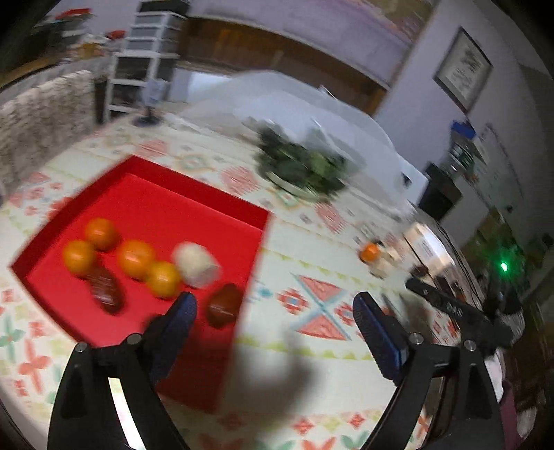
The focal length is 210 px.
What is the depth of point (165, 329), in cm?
7.2
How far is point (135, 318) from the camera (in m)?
0.147
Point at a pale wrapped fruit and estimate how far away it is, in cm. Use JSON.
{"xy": [196, 265], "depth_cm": 17.5}
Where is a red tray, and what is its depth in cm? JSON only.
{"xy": [208, 194], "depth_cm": 26.6}
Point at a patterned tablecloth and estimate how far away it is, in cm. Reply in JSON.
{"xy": [312, 242], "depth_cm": 32.0}
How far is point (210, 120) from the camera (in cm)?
44.4
